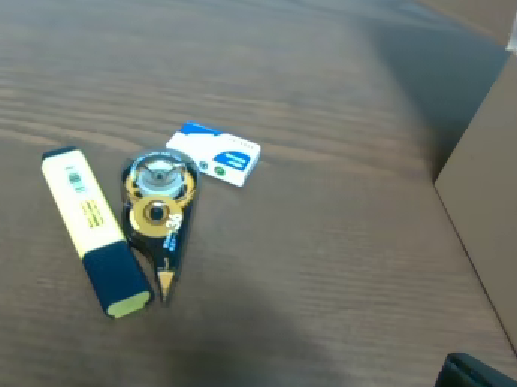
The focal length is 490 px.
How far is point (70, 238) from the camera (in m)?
0.268
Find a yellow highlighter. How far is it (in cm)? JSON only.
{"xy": [123, 290], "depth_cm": 23.2}
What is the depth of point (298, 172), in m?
0.315
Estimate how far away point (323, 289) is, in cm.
25.8
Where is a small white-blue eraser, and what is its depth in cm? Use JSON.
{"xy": [226, 154], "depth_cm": 30.0}
